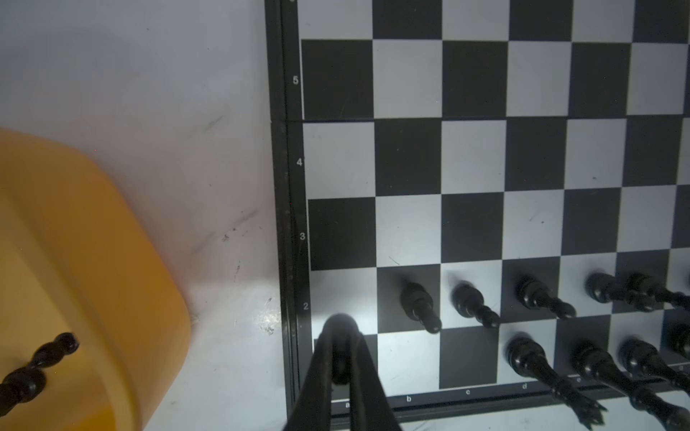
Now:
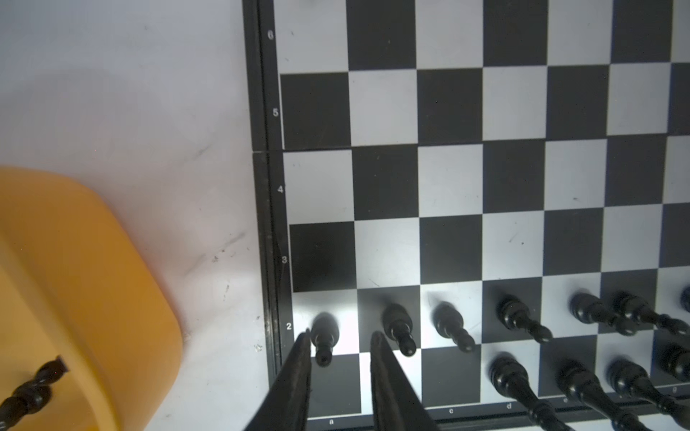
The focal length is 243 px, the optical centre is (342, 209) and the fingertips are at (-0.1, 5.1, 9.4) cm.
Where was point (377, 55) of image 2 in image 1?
[403, 24]
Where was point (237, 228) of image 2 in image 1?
[249, 205]
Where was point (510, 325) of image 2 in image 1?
[530, 305]
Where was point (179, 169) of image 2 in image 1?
[187, 141]
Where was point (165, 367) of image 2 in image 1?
[175, 350]
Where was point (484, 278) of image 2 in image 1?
[504, 257]
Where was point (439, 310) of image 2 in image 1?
[459, 290]
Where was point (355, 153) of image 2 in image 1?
[377, 126]
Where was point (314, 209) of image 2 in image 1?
[335, 184]
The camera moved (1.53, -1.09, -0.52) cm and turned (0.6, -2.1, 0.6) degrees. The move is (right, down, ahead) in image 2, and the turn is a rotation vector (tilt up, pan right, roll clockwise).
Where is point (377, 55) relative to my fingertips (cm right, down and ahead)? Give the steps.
Match in image 1: (403, 24)
Lens distortion: small
Corrected for the turn = (403, 24) rotated by (-0.6, 2.1, -0.6) degrees = (410, 26)
Shift in x = 410 - 377 = 33 px
Pixels from centre = 410 - 342 = 68 px
Depth = (focal length * move right - pixels from centre * move ahead) / shift = (243 * 1.53 - 68 * (-0.52)) / 33 = (371.79 - (-35.36)) / 33 = 407.15 / 33 = 12.3 cm
Right of the camera ~ 1.8 cm
Down from the camera ~ -7.3 cm
From the fingertips = (right, down, depth) - fingertips = (1.8, -7.3, 12.3) - (-0.1, 5.1, 9.4) = (1.9, -12.4, 2.9) cm
Would closing now pinch that exact spot? no
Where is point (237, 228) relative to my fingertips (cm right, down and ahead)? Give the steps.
Match in image 1: (249, 205)
Lens distortion: small
Corrected for the turn = (249, 205) rotated by (-0.6, 2.1, -0.6) degrees = (259, 208)
Shift in x = 259 - 237 = 22 px
Pixels from centre = 259 - 342 = -83 px
Depth = (focal length * move right - pixels from centre * move ahead) / shift = (243 * 1.53 - (-83) * (-0.52)) / 22 = (371.79 - 43.16) / 22 = 328.63 / 22 = 14.9 cm
Right of the camera = (x - centre x) * depth / focal length = (237 - 342) * 14.9 / 243 = -6.4 cm
Down from the camera = (y - centre y) * depth / focal length = (228 - 209) * 14.9 / 243 = 1.2 cm
From the fingertips = (right, down, depth) - fingertips = (-6.4, 1.2, 14.9) - (-0.1, 5.1, 9.4) = (-6.3, -3.9, 5.5) cm
Would closing now pinch that exact spot? no
